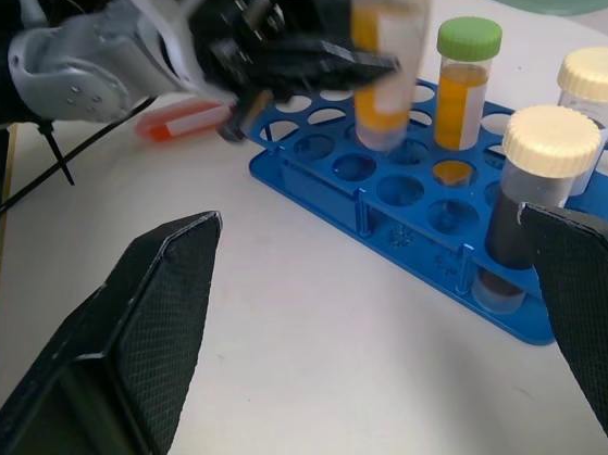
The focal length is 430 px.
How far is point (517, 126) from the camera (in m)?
0.168
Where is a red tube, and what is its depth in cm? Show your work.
Pixel: (190, 122)
Edges: (179, 102), (187, 136)
Span in the image = √((187 − 179)² + (136 − 102)²) = 35 px
Real span ≈ 3.0 cm
Distance = focal length × real span / span in the image = 430 × 3.0 / 35 = 36.9 cm
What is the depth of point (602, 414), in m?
0.070
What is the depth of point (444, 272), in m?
0.250
